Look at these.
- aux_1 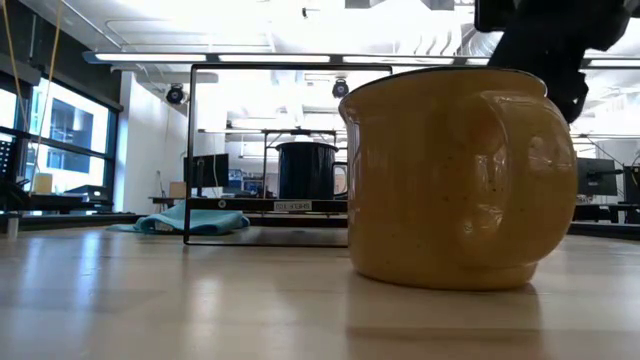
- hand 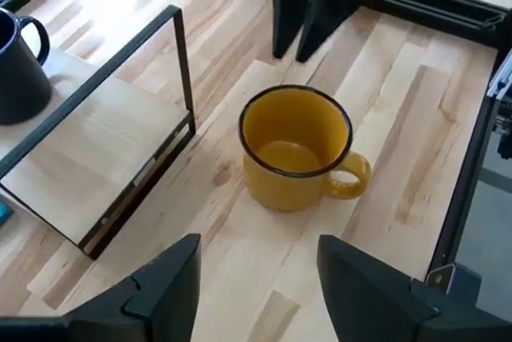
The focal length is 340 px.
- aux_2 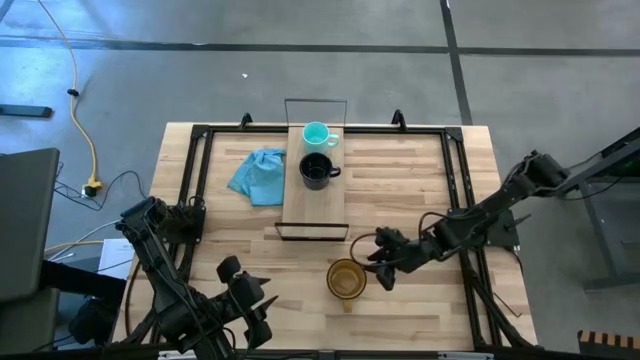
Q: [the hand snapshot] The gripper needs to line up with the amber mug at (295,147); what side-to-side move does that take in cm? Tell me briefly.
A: Probably 6.1 cm right.
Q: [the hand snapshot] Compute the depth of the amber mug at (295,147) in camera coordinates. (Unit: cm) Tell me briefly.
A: Its depth is about 40.7 cm.
